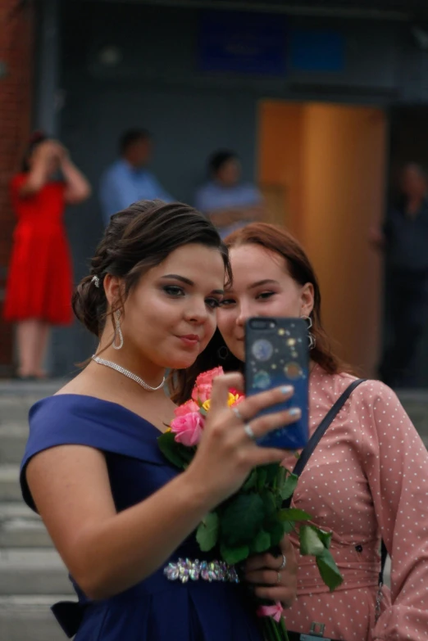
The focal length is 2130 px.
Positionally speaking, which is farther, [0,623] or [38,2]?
[38,2]

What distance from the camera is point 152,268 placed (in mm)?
4498

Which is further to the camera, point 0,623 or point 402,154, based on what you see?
point 402,154

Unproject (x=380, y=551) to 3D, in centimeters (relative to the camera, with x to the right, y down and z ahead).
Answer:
(43, 59, 548)

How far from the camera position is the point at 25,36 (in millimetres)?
18489

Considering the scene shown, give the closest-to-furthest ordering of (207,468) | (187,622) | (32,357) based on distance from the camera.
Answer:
1. (207,468)
2. (187,622)
3. (32,357)

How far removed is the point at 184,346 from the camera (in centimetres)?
447

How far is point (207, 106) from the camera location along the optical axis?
63.2ft

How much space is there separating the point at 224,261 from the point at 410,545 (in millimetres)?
862

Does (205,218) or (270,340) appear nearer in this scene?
(270,340)

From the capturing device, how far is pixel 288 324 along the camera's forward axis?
12.9ft

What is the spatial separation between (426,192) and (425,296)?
67.1 inches

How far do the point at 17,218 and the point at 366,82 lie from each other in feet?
11.9

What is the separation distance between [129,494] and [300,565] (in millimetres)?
1055

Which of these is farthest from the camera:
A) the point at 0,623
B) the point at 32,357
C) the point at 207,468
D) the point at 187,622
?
the point at 32,357

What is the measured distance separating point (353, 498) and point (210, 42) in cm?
1409

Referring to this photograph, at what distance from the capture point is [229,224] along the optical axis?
14.0 metres

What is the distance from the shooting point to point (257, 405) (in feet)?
11.5

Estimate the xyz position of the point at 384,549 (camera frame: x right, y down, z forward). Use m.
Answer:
(0.44, 0.59, 5.46)

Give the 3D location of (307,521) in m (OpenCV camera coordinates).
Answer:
(0.23, 0.50, 5.29)

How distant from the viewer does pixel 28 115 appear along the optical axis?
18.6 meters

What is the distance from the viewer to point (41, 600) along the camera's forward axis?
991 centimetres

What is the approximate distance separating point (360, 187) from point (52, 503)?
17508 millimetres
